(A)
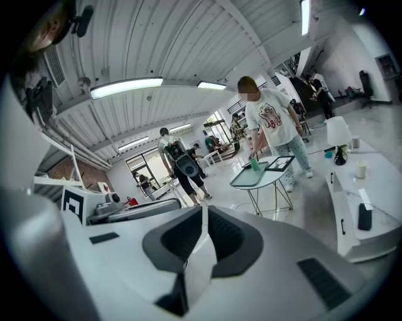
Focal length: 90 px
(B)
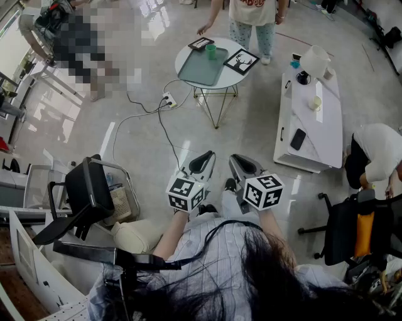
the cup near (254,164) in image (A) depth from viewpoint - 0.7 m
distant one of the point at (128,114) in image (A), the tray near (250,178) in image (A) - The point at (128,114) in image (A)
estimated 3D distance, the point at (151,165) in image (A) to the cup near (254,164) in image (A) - 4.8 m
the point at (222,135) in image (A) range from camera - 4.8 m
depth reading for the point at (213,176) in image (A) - 3.4 m
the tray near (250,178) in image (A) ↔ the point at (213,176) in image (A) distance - 2.8 m
